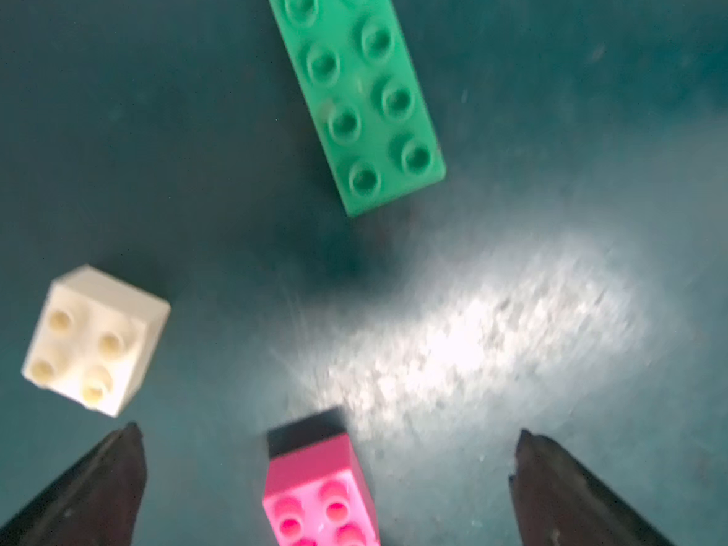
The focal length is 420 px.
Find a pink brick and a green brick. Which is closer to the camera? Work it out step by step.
Pink brick: at (317, 501), depth ≈ 13.6 cm
Green brick: at (333, 8), depth ≈ 11.6 cm
Compare the depths: 11.6 < 13.6
Answer: green brick
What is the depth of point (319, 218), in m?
0.141
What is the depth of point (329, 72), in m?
0.117
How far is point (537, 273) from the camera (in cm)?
14.3
